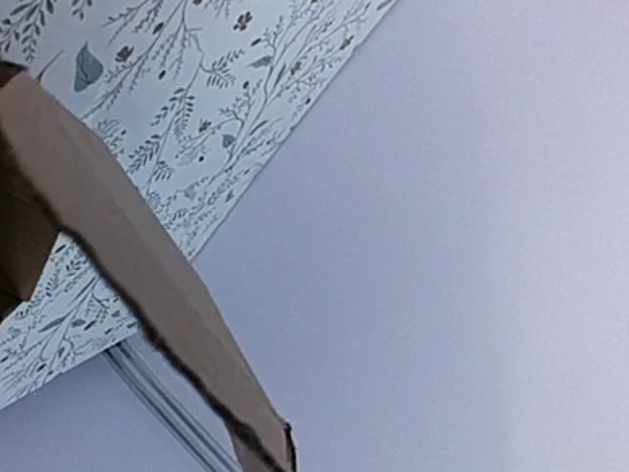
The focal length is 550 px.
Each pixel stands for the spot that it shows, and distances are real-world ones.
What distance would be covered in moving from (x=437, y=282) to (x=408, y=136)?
160mm

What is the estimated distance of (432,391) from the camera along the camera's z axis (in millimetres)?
623

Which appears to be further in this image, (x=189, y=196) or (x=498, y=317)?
(x=498, y=317)

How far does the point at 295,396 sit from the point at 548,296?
346 mm

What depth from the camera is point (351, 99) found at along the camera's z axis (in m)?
0.584

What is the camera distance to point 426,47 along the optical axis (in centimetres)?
54.1

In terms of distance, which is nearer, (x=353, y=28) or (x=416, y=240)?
(x=353, y=28)

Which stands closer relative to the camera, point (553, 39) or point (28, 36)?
point (28, 36)

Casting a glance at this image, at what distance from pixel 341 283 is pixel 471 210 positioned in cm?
17.3

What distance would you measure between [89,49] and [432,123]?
15.06 inches

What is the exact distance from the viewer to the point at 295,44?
44.4 centimetres

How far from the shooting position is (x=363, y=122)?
585 millimetres

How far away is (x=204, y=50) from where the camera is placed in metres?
0.348

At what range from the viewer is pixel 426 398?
0.628 metres

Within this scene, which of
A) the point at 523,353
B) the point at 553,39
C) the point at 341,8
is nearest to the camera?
the point at 341,8

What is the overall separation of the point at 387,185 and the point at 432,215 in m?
0.059

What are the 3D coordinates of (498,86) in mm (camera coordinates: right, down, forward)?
(186, -151, 524)

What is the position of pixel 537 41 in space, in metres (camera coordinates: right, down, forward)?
(0.223, -0.195, 0.497)

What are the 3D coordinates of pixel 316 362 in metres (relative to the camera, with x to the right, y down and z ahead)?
(0.003, 0.158, 0.675)

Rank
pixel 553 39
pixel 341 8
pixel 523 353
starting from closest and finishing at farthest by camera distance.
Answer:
pixel 341 8 → pixel 553 39 → pixel 523 353

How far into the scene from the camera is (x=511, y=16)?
501mm

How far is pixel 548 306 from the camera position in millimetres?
551

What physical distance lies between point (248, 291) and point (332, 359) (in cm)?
13.5
